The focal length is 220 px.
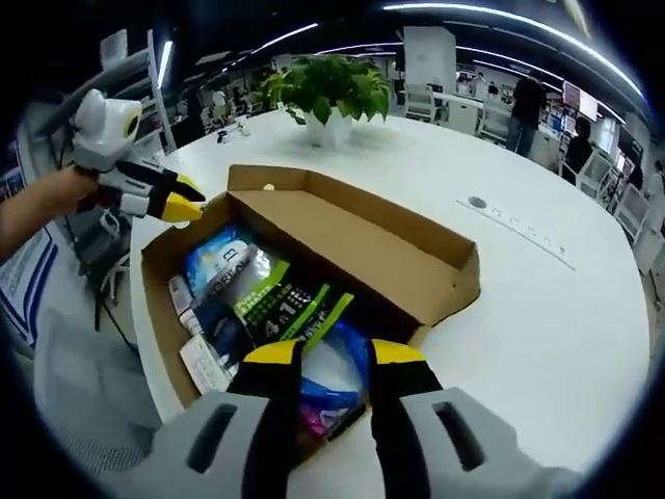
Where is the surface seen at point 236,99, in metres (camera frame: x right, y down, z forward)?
(-2.630, -3.982, 4.553)

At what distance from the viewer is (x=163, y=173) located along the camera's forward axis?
0.647 feet

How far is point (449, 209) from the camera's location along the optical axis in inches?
13.73

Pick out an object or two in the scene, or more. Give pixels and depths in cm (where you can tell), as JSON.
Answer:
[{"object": "blue bag", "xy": [330, 366], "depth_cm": 15.5}, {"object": "round cable port", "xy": [476, 203]}, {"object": "open cardboard shoe box", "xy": [426, 260], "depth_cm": 23.6}, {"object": "light blue pouch", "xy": [218, 259], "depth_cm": 26.1}, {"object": "potted green plant", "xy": [333, 88], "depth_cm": 45.7}, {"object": "table", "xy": [551, 312]}]

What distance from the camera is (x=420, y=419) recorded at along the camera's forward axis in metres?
0.042

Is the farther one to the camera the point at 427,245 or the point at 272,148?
the point at 272,148

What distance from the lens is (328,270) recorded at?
17.5cm

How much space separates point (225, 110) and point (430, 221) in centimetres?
620.3

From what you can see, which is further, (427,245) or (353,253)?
(427,245)

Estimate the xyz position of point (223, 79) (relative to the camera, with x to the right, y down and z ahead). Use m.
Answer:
(-2.986, -4.546, 4.136)

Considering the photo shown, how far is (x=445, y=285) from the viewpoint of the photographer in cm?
18.4

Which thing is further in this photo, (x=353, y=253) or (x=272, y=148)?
(x=272, y=148)

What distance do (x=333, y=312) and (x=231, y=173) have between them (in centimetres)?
24.0

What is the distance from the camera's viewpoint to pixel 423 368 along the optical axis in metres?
0.070

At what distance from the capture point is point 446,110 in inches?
92.49

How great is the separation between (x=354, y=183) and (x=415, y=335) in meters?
0.363

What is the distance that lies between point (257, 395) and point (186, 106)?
20.223 feet

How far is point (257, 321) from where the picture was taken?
0.579 ft
